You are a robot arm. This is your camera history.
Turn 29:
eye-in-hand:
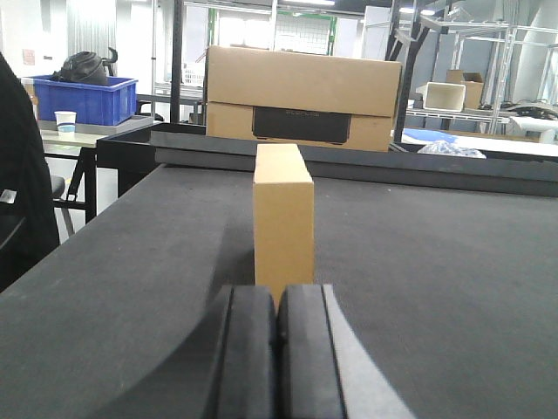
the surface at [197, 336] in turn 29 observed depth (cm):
9.4
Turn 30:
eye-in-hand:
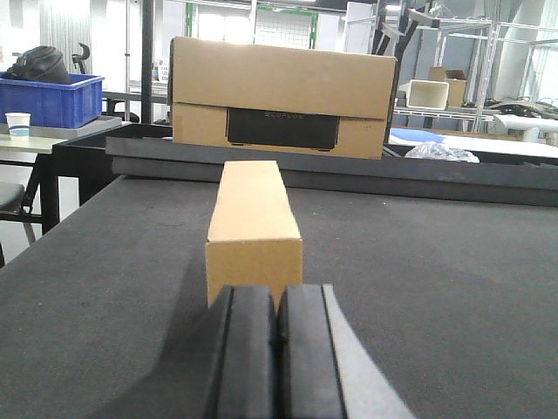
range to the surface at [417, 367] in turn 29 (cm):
38.2
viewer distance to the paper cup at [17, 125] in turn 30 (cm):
144.8
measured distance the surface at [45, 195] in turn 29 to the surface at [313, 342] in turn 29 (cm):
112.0
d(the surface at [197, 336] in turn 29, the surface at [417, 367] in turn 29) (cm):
34.6
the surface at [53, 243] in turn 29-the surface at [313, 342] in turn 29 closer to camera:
surface at [313, 342] in turn 29
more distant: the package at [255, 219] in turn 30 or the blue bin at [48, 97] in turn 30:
blue bin
